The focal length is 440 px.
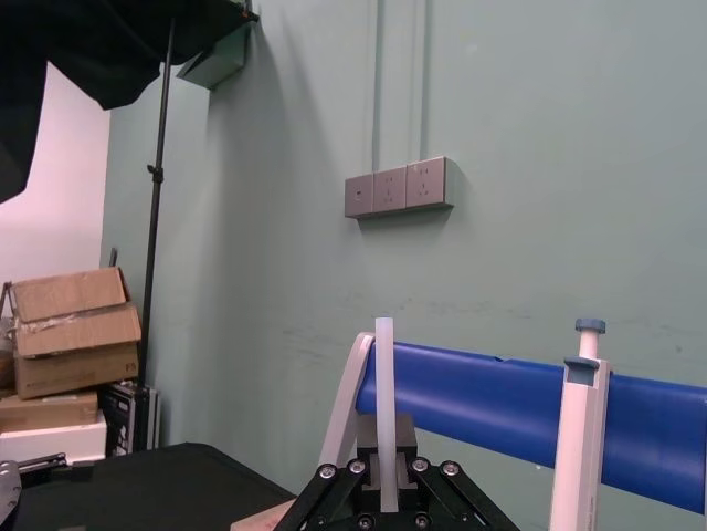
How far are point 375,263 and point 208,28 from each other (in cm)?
90.0

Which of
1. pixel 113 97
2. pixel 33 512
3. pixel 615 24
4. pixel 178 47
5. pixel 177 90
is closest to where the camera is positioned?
pixel 33 512

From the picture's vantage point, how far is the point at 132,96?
1226 millimetres

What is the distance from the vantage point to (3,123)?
110.5cm

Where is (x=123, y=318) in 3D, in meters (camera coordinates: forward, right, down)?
(1.746, -0.947, 0.184)

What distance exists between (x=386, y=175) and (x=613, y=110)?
414 mm

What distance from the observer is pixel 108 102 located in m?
1.186

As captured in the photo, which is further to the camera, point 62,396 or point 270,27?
point 62,396

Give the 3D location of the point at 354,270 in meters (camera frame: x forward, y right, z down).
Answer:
(0.999, -0.008, -0.005)

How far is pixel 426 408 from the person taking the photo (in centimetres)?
36.1

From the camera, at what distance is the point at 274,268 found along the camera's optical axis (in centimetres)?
122.5

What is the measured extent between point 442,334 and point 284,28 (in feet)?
3.325

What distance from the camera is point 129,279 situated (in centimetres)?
210.7

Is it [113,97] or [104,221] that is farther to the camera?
[104,221]

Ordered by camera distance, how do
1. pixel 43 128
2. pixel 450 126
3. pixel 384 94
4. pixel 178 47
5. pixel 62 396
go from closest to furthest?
pixel 450 126 → pixel 384 94 → pixel 178 47 → pixel 62 396 → pixel 43 128

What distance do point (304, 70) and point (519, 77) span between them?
2.124ft

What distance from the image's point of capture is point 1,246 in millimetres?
2150

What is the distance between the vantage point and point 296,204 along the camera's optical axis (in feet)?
3.840

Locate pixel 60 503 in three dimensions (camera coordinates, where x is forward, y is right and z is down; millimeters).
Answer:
(593, -409, 318)

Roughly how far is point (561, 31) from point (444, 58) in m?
0.227

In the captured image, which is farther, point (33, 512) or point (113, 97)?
point (113, 97)

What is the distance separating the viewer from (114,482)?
0.663m

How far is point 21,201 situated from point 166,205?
1000 mm
